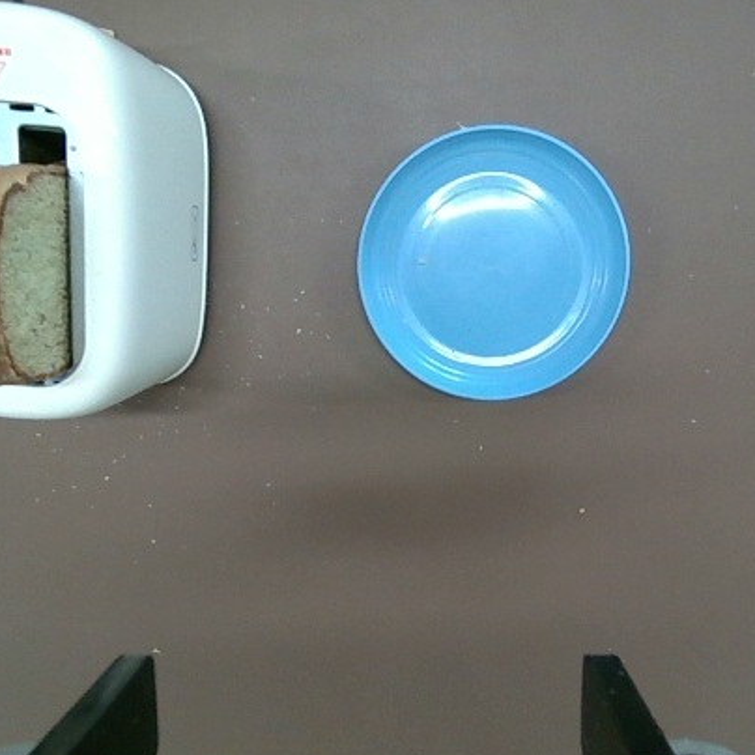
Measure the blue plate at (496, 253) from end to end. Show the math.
True size ≈ 19.6 cm
Edges: (494, 126), (494, 398)
Size in the image = 398 - 126 = 272 px
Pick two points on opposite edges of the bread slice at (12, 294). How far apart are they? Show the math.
True size ≈ 10.1 cm
Edges: (10, 167), (14, 382)
Size in the image = sqrt((14 - 10)^2 + (382 - 167)^2) = 215 px
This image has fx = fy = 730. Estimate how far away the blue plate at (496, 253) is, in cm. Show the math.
Distance = focal length * true size / size in the image = 730 * 19.6 / 272 = 52.6 cm
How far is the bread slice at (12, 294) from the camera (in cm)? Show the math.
Distance = focal length * true size / size in the image = 730 * 10.1 / 215 = 34.3 cm
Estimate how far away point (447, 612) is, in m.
0.61
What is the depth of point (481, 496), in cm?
58.8
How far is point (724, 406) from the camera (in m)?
0.57
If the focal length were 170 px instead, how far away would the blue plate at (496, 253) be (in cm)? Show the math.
Distance = focal length * true size / size in the image = 170 * 19.6 / 272 = 12.3 cm
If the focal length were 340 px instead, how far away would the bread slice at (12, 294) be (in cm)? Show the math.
Distance = focal length * true size / size in the image = 340 * 10.1 / 215 = 16.0 cm
